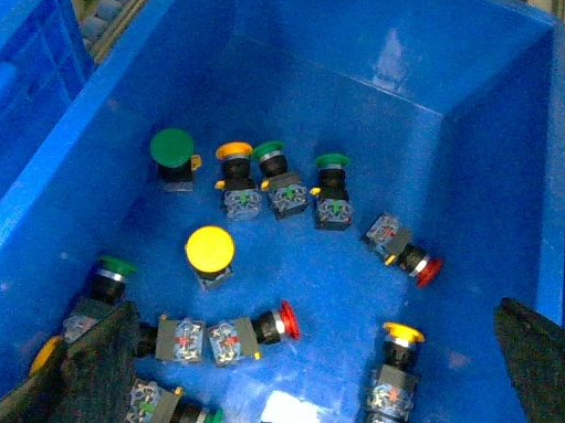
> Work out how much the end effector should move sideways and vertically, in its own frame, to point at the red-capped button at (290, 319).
Left by 0.001 m, down by 0.208 m.
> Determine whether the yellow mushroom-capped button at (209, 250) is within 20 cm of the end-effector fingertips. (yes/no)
No.
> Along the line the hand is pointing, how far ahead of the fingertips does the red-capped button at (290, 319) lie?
Approximately 0.177 m.
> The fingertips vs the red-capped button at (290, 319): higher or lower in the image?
Higher.
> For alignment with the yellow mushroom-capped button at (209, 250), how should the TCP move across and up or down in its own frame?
Left by 0.063 m, down by 0.146 m.
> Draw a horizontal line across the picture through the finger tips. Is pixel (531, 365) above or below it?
Below.
